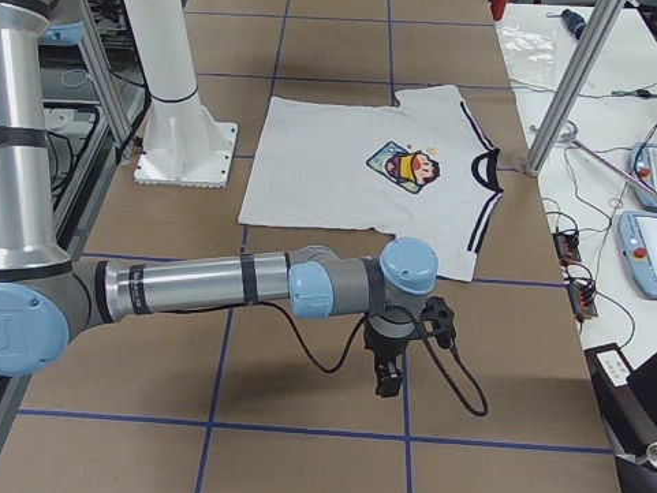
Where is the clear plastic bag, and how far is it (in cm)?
(534, 56), 197.1 cm
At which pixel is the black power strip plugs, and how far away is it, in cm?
(582, 295), 129.2 cm
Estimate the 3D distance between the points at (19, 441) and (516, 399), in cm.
101.7
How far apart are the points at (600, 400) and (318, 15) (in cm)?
167.0
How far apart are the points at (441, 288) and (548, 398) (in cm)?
33.2
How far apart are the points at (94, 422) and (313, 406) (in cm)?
44.7
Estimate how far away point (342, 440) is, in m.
1.005
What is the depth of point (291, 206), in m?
1.376
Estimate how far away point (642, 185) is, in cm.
152.4
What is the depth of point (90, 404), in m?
1.048
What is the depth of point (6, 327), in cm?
56.6
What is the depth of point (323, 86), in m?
1.700
